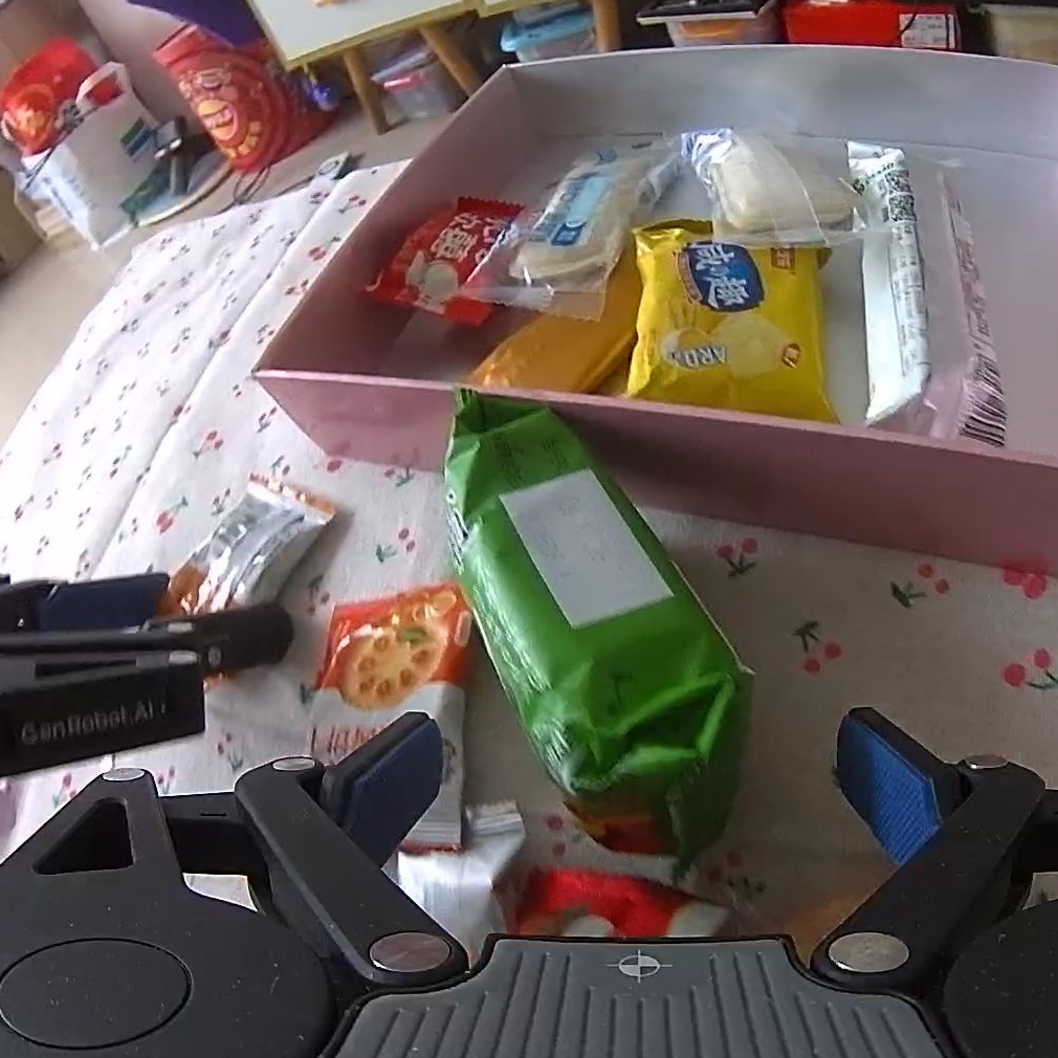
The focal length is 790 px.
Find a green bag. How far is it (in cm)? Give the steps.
Location: (587, 609)
Edges: (499, 675), (671, 562)
Apparent span = sqrt((671 - 499)^2 + (675 - 562)^2) = 206 px
True span: about 3.6 cm
Distance from the camera = focal length * true span / apparent span = 790 * 3.6 / 206 = 13.8 cm
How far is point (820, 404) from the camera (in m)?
0.203
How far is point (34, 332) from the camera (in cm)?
139.1
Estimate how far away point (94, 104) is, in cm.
118.2
